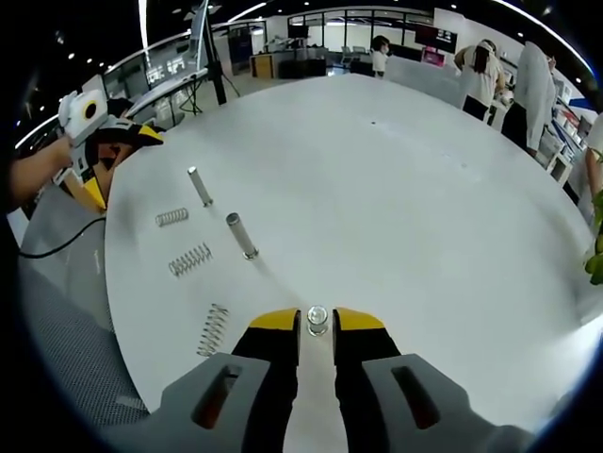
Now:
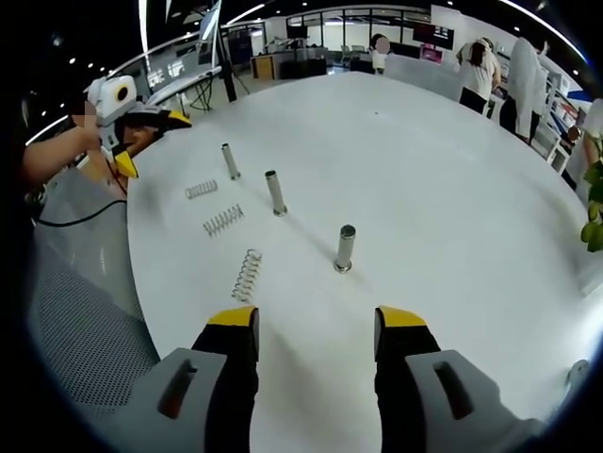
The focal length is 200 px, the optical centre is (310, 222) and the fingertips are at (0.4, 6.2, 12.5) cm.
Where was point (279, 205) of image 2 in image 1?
[248, 249]
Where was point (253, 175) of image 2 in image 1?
[227, 201]
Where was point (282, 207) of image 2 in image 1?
[252, 250]
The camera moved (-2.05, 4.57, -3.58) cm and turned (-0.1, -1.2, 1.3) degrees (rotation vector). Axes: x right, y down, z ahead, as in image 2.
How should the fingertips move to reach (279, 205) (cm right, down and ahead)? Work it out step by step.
Match in image 1: (248, 249)
Lens distortion: small
Without the rotation = (248, 249) rotated by (0.1, 1.2, -1.3) degrees = (253, 250)
Disparity in y = 250 - 205 = 45 px
Pixels from centre = 250 - 222 = 28 px
Depth = (focal length · move down - pixels from centre · move ahead) / disparity = (200 · 4.57 - 28 · (-3.58)) / 45 = (914 - (-100.24)) / 45 = 1014.24 / 45 = 22.5 cm
Right of the camera = (x - centre x) · depth / focal length = (279 - 310) · 22.5 / 200 = -3.5 cm
Down from the camera = (y - centre y) · depth / focal length = (205 - 222) · 22.5 / 200 = -1.9 cm
From the fingertips = (right, down, depth) - fingertips = (-3.5, -1.9, 22.5) - (0.4, 6.2, 12.5) = (-3.9, -8.1, 10.0) cm
Would closing now pinch that exact spot? no
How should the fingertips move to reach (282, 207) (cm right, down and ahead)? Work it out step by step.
Match in image 1: (252, 250)
Lens distortion: small
Without the rotation = (252, 250) rotated by (0.1, 1.2, -1.3) degrees = (257, 251)
Disparity in y = 251 - 207 = 44 px
Pixels from centre = 251 - 222 = 29 px
Depth = (focal length · move down - pixels from centre · move ahead) / disparity = (200 · 4.57 - 29 · (-3.58)) / 44 = (914 - (-103.82)) / 44 = 1017.82 / 44 = 23.1 cm
Right of the camera = (x - centre x) · depth / focal length = (282 - 310) · 23.1 / 200 = -3.2 cm
Down from the camera = (y - centre y) · depth / focal length = (207 - 222) · 23.1 / 200 = -1.7 cm
From the fingertips = (right, down, depth) - fingertips = (-3.2, -1.7, 23.1) - (0.4, 6.2, 12.5) = (-3.6, -7.9, 10.6) cm
Would closing now pinch that exact spot? no
